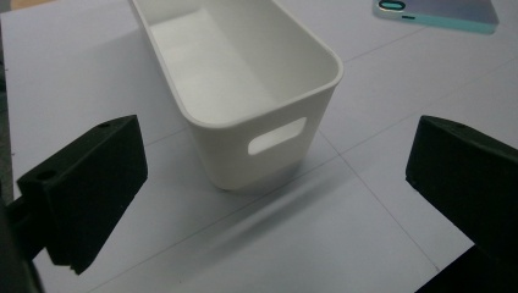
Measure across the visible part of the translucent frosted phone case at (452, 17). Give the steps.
Physical size ≈ 13.7 cm
Endpoints: (383, 17), (496, 17)
Size in pixels = 496 - 383 = 113 px
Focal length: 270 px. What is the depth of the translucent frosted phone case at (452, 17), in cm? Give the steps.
Distance from the camera = focal length × physical size / size in pixels = 270 × 13.7 / 113 = 32.7 cm
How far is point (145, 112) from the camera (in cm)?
25.6
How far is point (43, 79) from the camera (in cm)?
28.0
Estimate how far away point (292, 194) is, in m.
0.211
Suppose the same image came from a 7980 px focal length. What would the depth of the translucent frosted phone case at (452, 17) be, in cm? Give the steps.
Distance from the camera = focal length × physical size / size in pixels = 7980 × 13.7 / 113 = 967.5 cm
